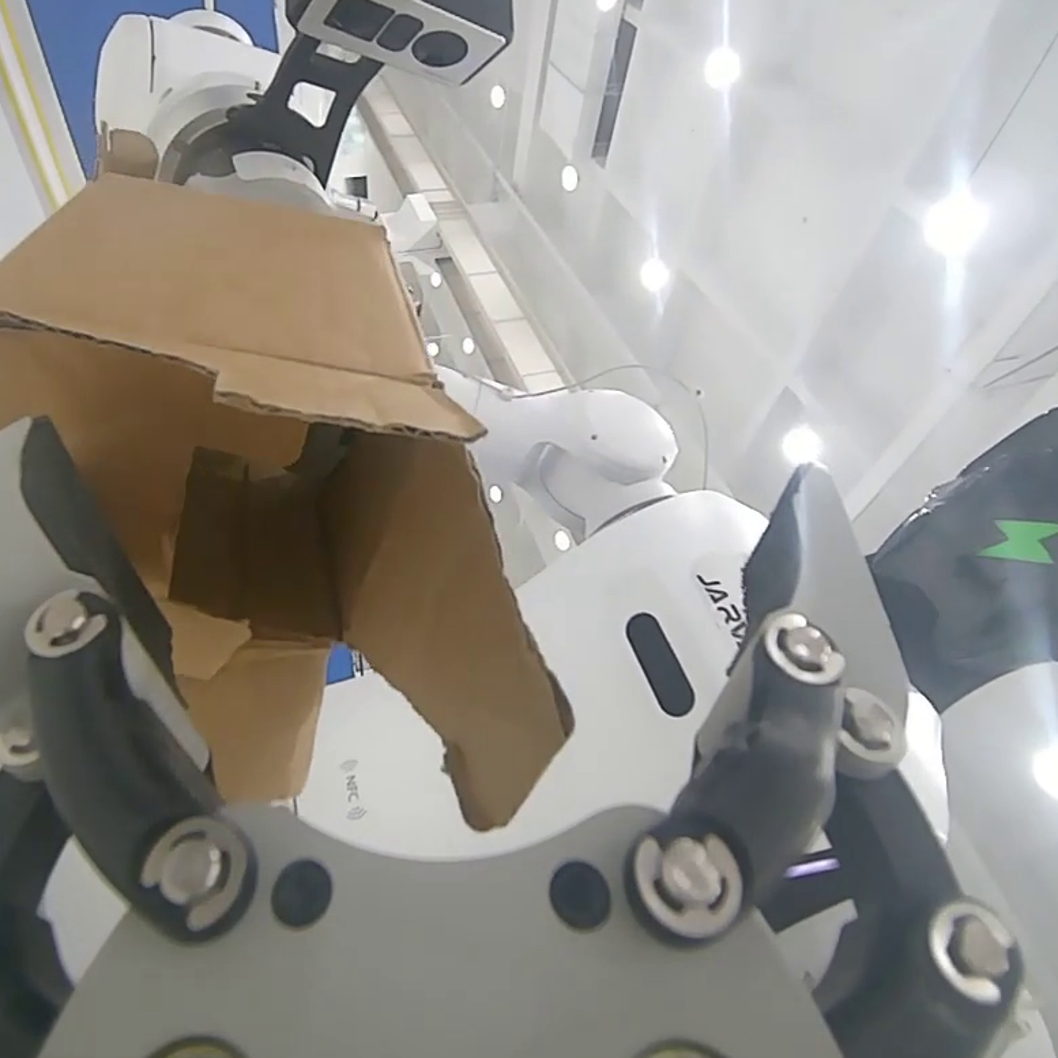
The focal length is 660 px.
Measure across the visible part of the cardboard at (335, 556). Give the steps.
Physical span ≈ 15.4 cm
Edge pixels: (66, 204), (522, 800)
Apparent span = √((522 - 66)² + (800 - 204)²) = 750 px
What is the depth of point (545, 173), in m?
6.123
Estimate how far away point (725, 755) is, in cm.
7.0
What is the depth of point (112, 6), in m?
2.403
